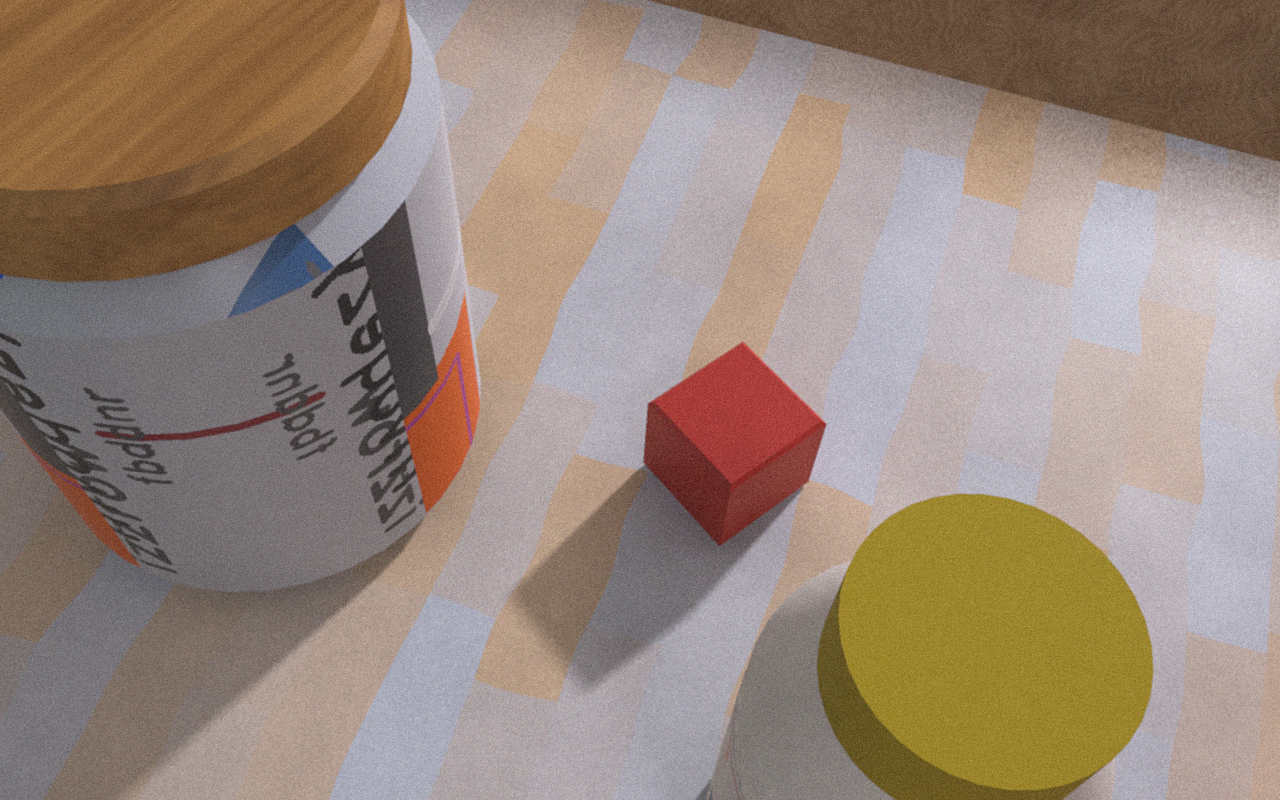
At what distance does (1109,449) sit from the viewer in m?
0.230

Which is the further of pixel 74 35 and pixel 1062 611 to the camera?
pixel 74 35

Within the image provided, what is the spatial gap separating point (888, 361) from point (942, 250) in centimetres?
3.3

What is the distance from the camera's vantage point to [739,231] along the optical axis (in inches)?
10.14

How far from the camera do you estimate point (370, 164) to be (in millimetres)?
152

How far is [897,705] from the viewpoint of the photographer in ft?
0.359

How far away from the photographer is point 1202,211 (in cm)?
26.6

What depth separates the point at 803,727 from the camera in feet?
0.412

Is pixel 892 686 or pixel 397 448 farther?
pixel 397 448

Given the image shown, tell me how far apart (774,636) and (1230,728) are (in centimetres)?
10.9

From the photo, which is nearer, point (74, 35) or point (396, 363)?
point (74, 35)

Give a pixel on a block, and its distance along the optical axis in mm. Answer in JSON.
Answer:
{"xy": [731, 442], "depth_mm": 202}

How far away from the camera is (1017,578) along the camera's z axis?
117 mm

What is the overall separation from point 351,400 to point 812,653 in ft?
0.256

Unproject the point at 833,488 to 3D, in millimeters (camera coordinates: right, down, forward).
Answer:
(36, 17, 223)

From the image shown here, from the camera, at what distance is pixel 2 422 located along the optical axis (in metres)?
0.225

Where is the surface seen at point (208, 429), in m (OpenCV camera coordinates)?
(-0.058, 0.004, 0.160)

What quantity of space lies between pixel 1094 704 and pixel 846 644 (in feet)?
0.076
